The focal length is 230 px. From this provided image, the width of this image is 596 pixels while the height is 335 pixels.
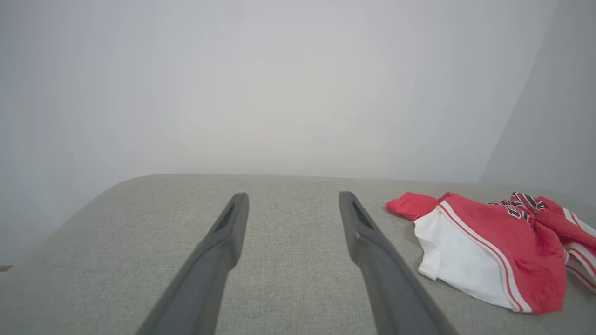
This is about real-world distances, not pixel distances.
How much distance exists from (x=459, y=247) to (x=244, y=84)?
51.4cm

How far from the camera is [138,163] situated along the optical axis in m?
0.63

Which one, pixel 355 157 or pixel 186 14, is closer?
pixel 186 14

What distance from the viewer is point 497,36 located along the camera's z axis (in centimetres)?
53.2

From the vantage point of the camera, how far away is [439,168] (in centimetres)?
69.3

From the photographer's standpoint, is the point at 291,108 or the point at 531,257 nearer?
the point at 531,257

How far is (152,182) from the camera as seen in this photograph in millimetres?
427

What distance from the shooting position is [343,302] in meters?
0.23

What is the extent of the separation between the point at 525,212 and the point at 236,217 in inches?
16.91

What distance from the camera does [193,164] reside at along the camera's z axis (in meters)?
0.63

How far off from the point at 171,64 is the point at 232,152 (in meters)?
0.25

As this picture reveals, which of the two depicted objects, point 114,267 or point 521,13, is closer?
point 114,267

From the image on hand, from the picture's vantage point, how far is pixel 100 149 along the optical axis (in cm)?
60.6

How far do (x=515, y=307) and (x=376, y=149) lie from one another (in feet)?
1.52

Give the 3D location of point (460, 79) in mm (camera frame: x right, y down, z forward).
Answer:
(428, -211, 576)

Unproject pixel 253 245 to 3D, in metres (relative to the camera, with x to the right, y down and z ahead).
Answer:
(-0.052, 0.106, 0.283)

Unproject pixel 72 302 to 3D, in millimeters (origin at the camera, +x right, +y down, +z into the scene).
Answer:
(-222, 142, 214)

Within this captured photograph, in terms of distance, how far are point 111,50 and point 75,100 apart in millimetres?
173

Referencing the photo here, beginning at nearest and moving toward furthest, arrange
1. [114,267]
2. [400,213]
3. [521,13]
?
1. [114,267]
2. [400,213]
3. [521,13]

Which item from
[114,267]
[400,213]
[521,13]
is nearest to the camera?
[114,267]

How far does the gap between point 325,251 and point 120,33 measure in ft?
2.00

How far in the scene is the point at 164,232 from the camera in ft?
0.99

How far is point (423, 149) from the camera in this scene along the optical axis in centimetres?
66.1
